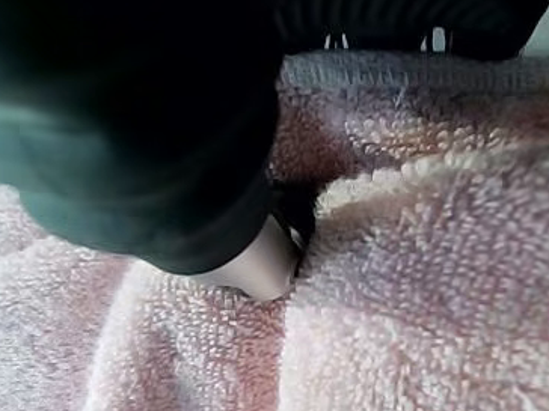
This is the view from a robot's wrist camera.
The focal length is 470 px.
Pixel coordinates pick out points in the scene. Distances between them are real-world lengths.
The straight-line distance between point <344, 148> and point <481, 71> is 3 cm.
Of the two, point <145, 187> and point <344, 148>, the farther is point <344, 148>.
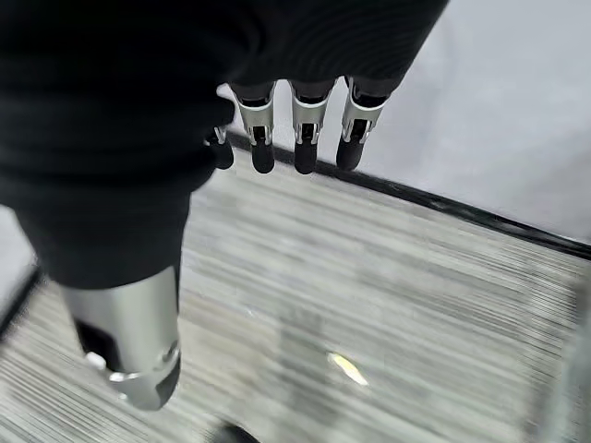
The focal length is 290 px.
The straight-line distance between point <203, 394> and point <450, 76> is 72 cm.
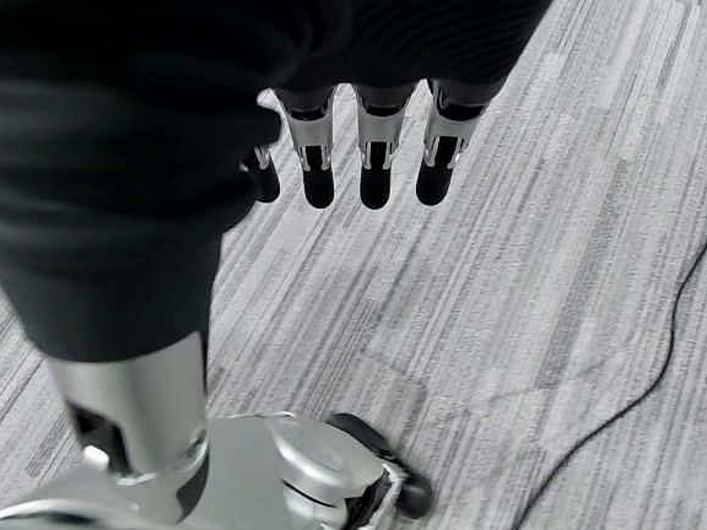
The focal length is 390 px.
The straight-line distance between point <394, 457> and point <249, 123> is 59 cm.
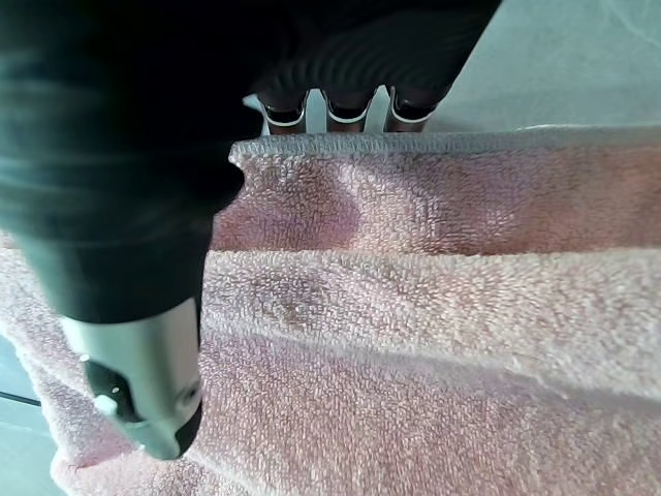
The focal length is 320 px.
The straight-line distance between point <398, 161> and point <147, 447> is 11 cm.
